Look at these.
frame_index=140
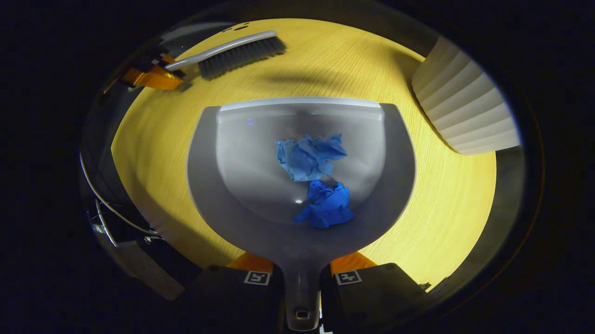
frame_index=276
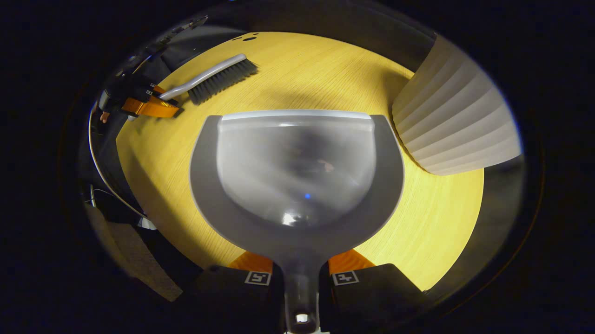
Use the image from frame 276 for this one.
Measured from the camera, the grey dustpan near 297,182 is 14.9 cm away.
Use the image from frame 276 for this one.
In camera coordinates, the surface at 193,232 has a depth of 15.1 cm.
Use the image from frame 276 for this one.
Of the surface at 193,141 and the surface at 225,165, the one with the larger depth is the surface at 193,141.
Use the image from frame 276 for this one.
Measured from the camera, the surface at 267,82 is 20.7 cm away.
